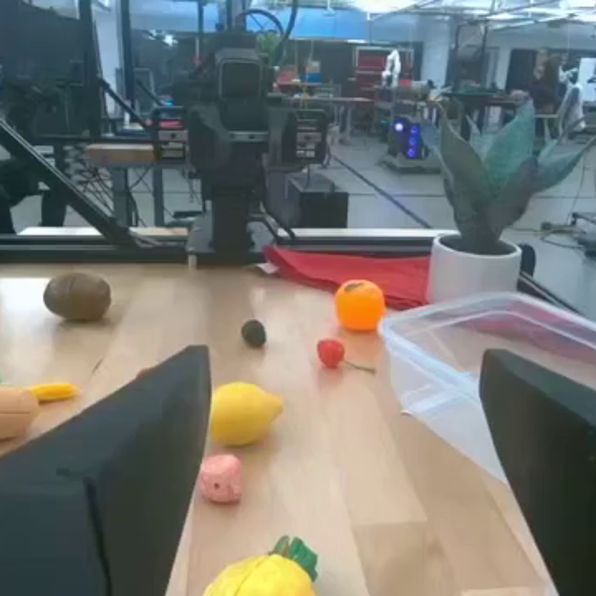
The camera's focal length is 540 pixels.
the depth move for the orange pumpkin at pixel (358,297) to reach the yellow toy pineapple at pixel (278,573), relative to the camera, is closer
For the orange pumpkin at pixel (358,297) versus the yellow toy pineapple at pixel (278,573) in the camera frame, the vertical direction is up.
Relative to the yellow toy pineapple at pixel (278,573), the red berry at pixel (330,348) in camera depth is farther.
